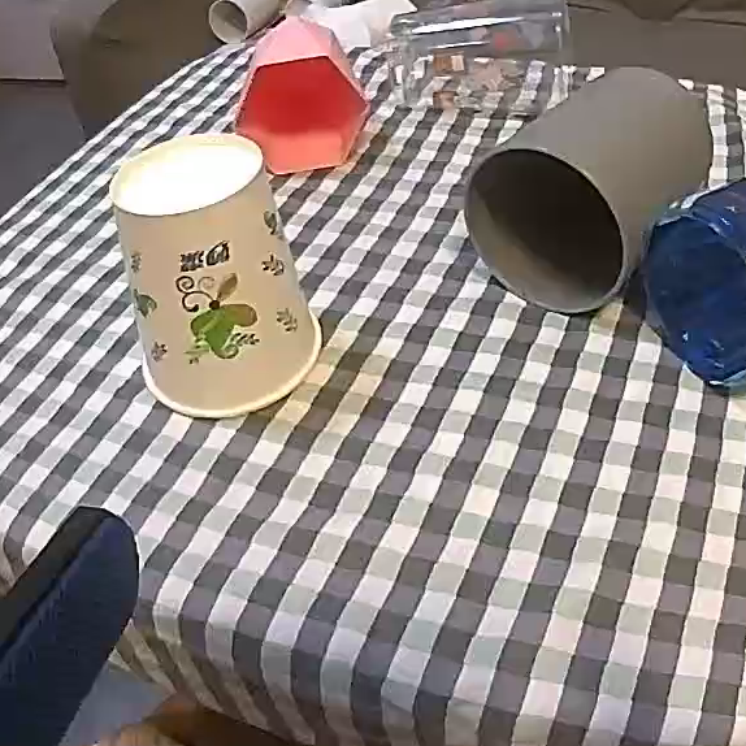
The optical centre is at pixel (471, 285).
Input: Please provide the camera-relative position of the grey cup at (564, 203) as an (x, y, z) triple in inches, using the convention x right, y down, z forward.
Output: [1.5, -1.4, 13.6]
